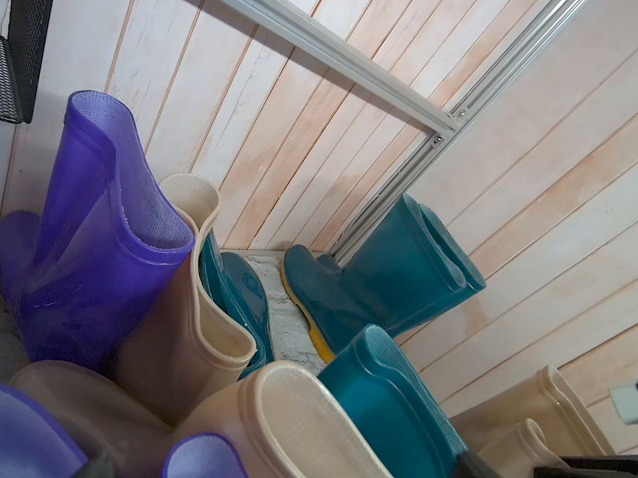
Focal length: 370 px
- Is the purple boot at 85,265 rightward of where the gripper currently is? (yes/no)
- no
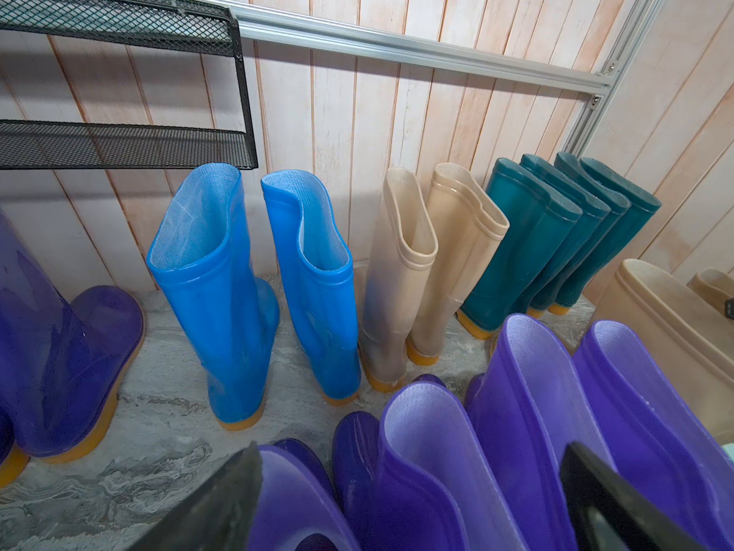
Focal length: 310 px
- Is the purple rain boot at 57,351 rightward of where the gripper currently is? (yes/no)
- no
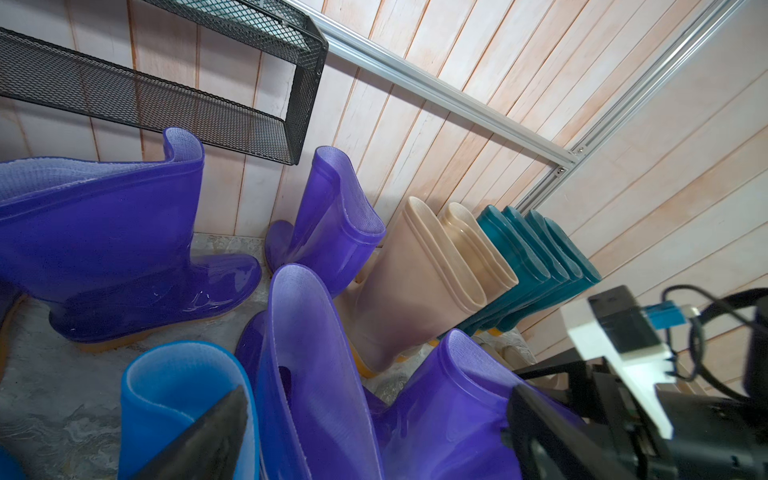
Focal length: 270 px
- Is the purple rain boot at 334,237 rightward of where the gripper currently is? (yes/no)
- no
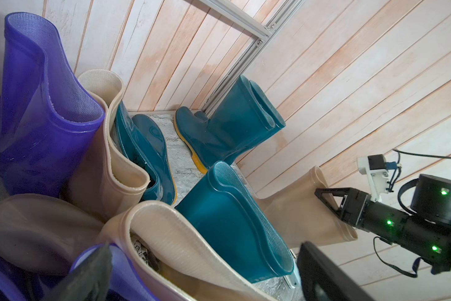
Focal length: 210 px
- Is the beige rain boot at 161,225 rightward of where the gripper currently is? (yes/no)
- no
